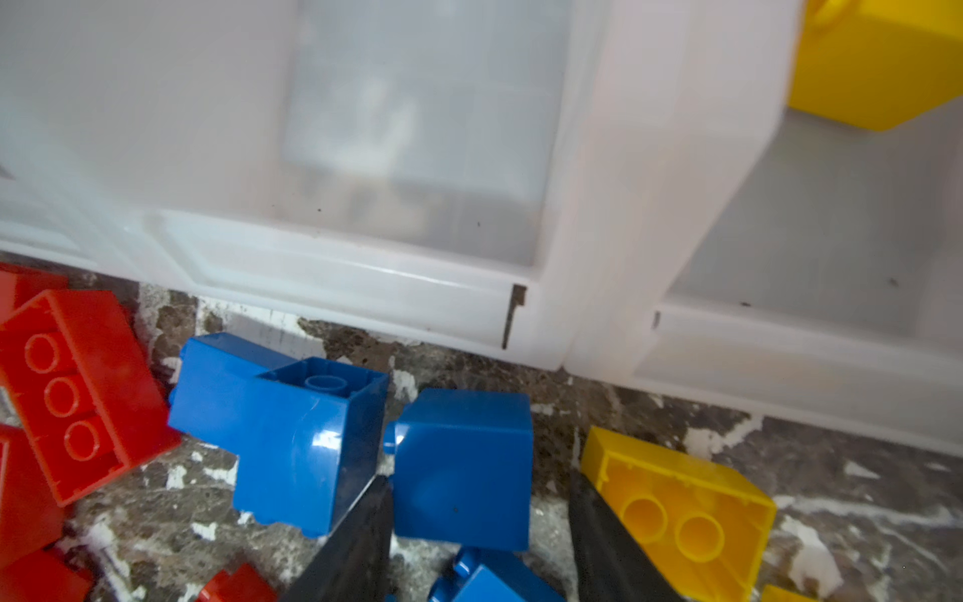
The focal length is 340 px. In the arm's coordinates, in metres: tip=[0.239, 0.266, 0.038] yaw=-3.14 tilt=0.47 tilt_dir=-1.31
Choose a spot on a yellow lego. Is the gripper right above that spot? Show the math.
Yellow lego: pixel (690, 508)
Going straight down, the gripper lands at: (476, 494)
Gap right in the picture ≈ 0.061 m
Gap up in the picture ≈ -0.006 m
Picture right, in the arm's axes = (cos(yaw), sin(yaw)) = (cos(-3.14), sin(-3.14)) = (-1.000, -0.002)
Picture up, in the arm's axes = (-sin(yaw), cos(yaw)) = (0.002, -1.000)
Move = gap right × picture right + gap up × picture up = 0.061 × (-1.000, -0.002) + (-0.006) × (0.002, -1.000) = (-0.061, 0.006) m
Target = tip + move = (0.239, 0.266) + (-0.061, 0.006) = (0.178, 0.272) m
Distance to move = √((-0.061)² + 0.006²) = 0.061 m
Lined up (within 0.02 m)? 0.061 ≥ 0.02, so no
